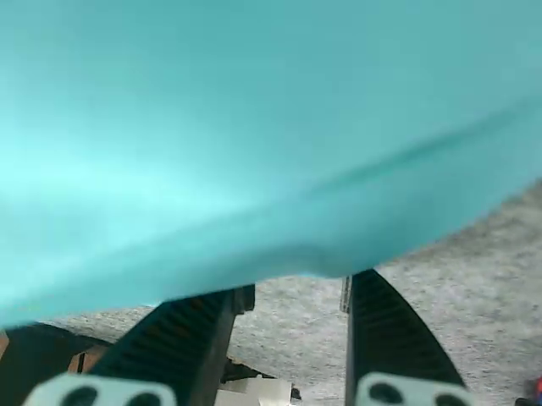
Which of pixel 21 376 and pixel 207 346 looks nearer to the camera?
pixel 207 346

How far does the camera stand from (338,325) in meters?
0.169

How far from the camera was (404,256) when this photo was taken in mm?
113

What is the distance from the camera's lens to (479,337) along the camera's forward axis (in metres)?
0.161

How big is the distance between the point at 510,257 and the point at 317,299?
69 mm

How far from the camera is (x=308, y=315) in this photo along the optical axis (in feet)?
0.540

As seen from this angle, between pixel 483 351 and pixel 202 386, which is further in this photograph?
pixel 483 351

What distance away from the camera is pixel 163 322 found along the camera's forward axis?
96 mm

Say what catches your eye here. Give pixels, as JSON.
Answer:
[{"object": "teal shirt", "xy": [255, 127]}]

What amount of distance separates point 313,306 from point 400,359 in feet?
0.247

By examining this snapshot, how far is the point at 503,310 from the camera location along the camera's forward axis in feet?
0.454

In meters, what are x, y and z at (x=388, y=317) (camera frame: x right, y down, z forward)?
(0.027, 0.028, 0.094)

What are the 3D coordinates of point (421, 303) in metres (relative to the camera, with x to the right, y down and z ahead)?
(0.052, 0.037, 0.141)

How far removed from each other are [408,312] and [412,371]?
0.060ft

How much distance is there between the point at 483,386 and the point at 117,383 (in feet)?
0.726

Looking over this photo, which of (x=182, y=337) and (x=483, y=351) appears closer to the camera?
(x=182, y=337)

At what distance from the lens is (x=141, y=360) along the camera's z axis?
8.5 centimetres

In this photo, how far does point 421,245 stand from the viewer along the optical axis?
4.27 inches
